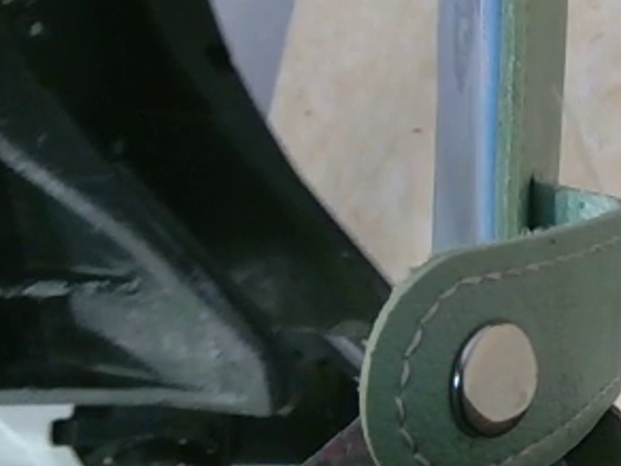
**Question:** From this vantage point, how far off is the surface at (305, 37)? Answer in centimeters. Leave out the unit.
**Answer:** 73.1

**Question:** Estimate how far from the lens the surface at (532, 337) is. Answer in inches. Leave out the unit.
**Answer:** 3.3

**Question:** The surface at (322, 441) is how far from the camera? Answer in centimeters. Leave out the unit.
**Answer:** 54.8

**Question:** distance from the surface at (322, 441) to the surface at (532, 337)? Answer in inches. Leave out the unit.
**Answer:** 18.8

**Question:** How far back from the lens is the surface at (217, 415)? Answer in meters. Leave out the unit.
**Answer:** 0.515

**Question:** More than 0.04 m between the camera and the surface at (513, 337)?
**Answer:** yes

